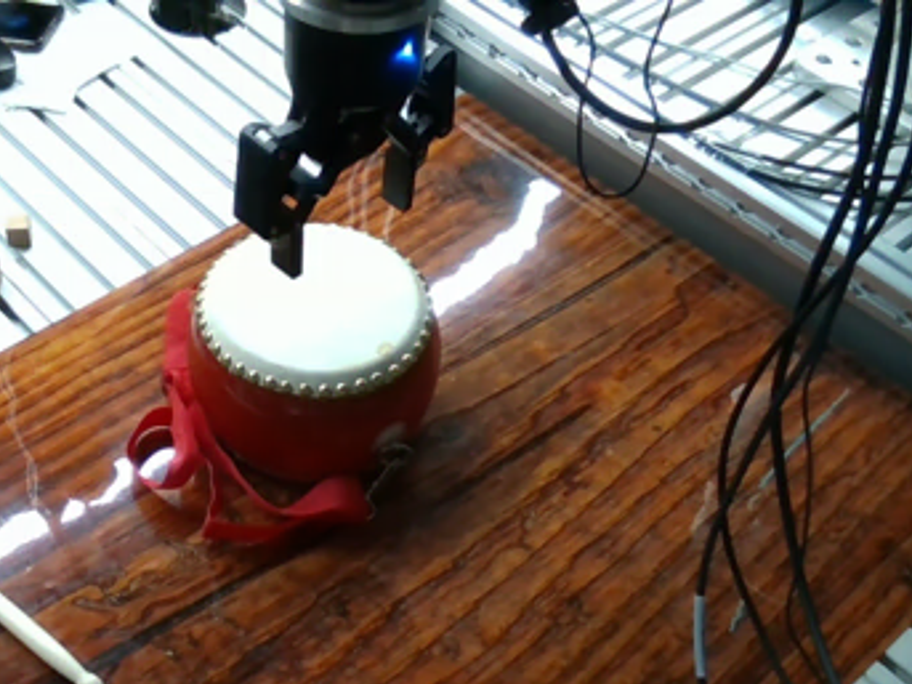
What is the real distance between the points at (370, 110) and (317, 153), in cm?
3.8
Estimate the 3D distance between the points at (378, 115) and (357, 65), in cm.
6.2
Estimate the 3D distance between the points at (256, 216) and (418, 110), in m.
0.135
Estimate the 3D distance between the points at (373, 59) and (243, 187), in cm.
10.1
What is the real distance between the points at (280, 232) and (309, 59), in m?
0.103
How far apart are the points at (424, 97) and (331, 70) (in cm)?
12.6
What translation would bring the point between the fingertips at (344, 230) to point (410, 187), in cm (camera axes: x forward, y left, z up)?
0.0, -4.0, 2.6
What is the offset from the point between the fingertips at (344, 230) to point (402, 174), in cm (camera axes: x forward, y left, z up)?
-0.3, -3.5, 3.3
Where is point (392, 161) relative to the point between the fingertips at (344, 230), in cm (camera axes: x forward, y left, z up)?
-0.2, -2.9, 4.1
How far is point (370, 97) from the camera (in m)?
0.626
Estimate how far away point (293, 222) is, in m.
0.682
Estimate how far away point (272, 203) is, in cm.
65.9
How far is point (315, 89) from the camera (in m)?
0.629
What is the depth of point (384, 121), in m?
0.671
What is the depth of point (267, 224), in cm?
66.7
